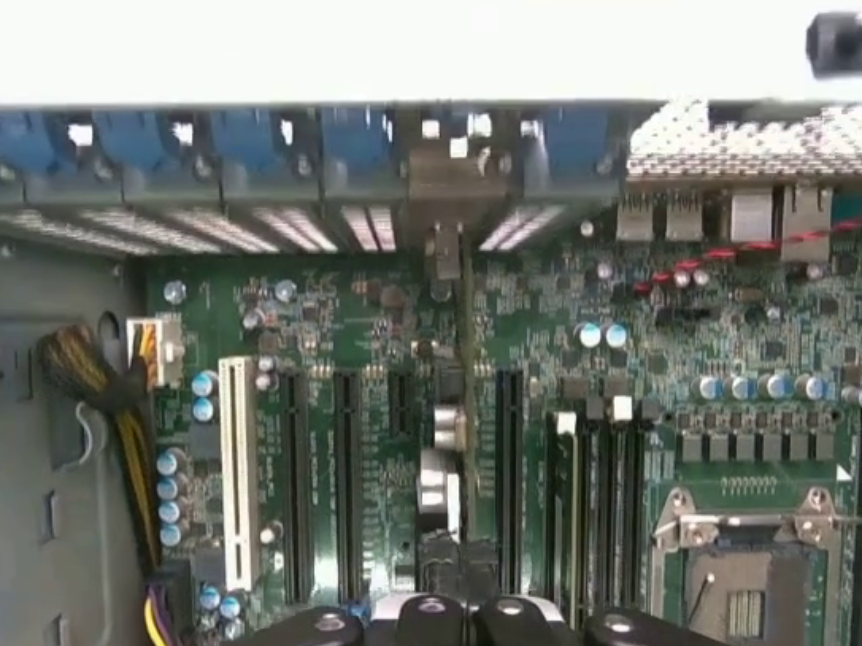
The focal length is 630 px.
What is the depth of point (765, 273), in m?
0.237
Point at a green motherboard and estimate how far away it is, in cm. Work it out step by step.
Position in the image: (656, 440)
Edge pixels: (187, 458), (858, 444)
Span in pixels = sqrt((858 - 187)^2 + (458 - 444)^2) = 671 px
Real span ≈ 26.2 cm
Depth = focal length * real span / span in pixels = 630 * 26.2 / 671 = 24.6 cm
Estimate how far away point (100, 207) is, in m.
0.133
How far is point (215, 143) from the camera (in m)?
0.115
